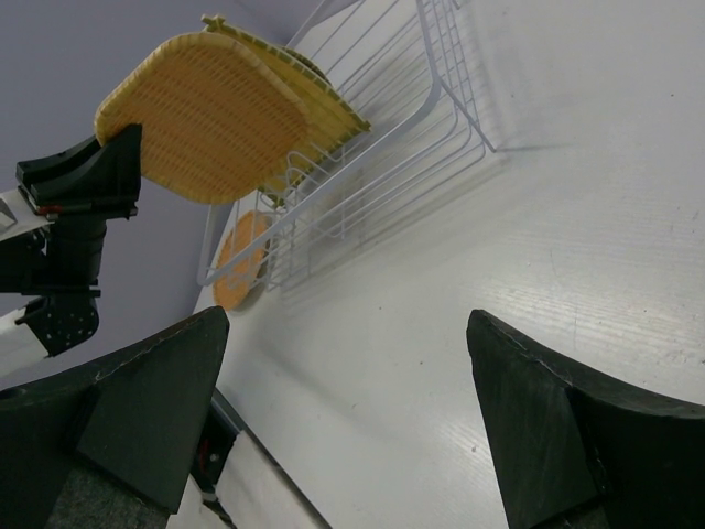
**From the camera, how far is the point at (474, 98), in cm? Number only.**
44.4

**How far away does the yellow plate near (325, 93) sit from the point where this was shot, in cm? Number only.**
50.7

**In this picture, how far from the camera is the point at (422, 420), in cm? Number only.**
36.8

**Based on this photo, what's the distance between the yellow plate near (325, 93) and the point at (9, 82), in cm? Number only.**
57.7

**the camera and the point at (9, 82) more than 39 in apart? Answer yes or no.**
No.

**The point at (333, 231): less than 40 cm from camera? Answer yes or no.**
No.

